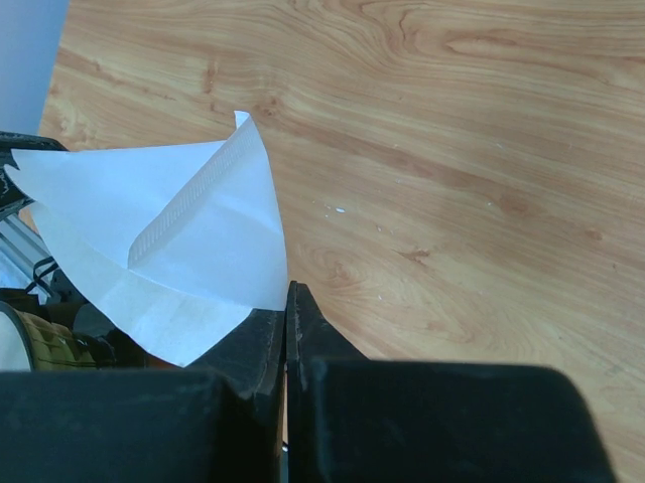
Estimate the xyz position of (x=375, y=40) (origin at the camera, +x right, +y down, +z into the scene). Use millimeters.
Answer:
(42, -163, 354)

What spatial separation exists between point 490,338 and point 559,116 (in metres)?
0.154

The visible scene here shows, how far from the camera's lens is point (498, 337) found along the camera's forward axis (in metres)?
0.307

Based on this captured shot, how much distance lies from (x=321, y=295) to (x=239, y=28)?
27.7 cm

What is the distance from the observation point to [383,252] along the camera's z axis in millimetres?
347

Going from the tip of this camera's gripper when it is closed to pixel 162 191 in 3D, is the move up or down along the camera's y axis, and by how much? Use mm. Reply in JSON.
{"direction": "up", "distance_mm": 35}

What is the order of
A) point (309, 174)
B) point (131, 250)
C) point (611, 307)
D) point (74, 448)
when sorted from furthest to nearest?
1. point (309, 174)
2. point (611, 307)
3. point (131, 250)
4. point (74, 448)

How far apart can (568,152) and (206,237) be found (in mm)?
248

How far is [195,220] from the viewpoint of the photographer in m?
0.150

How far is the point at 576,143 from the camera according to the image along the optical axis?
0.940ft

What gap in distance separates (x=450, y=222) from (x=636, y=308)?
4.69 inches

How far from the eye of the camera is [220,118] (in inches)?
17.08

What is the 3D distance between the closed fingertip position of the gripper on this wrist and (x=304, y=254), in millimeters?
234

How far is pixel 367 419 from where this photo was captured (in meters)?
0.032

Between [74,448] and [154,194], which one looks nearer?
[74,448]

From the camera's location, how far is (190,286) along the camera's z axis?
0.513 ft

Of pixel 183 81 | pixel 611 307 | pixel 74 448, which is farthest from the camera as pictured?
pixel 183 81

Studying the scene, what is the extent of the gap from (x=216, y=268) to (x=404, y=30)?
0.277 m

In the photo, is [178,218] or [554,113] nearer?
[178,218]

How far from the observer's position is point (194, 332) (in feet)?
0.537

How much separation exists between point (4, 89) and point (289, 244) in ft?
1.719

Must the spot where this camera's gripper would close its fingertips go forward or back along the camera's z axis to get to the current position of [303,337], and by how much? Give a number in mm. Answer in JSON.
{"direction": "back", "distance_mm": 56}

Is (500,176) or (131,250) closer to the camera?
(131,250)

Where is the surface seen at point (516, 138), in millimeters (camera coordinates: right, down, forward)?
(131, -70, 303)

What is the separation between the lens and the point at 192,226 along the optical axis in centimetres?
15.0

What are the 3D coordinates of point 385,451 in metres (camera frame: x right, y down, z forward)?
(0.004, 0.015, 0.031)

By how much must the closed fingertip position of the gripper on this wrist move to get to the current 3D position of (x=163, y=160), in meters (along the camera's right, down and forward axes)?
(-0.039, -0.046, 0.002)
